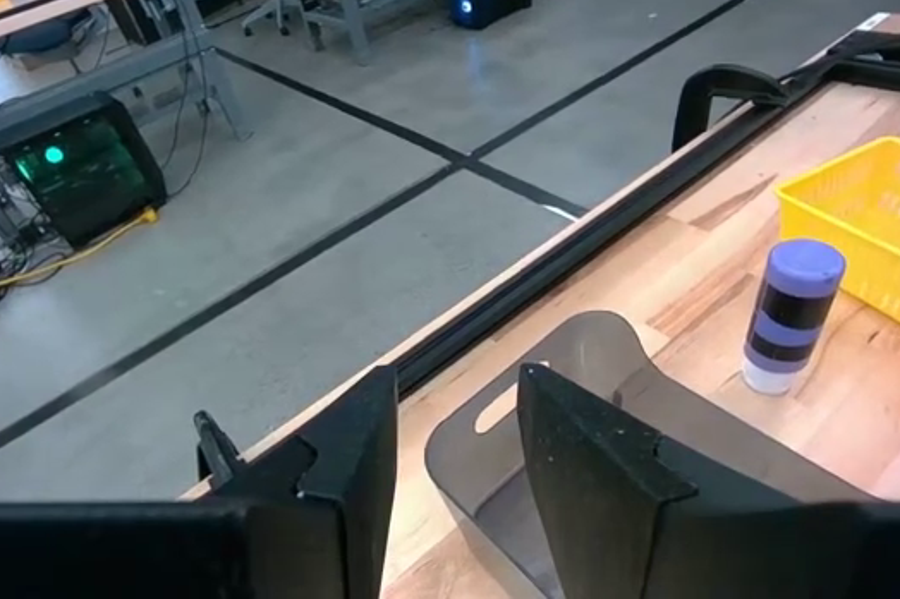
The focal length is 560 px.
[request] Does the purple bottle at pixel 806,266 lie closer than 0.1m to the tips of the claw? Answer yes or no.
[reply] No.
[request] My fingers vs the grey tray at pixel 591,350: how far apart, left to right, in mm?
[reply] 89mm right.
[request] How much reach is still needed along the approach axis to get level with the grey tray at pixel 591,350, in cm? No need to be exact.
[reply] 19cm.
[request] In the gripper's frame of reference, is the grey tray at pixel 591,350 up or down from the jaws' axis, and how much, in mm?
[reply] 80mm down.
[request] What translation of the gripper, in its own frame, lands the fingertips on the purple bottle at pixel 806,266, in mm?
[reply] 187mm right / 26mm down / 170mm forward.
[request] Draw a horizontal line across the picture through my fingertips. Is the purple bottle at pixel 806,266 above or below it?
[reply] Above.
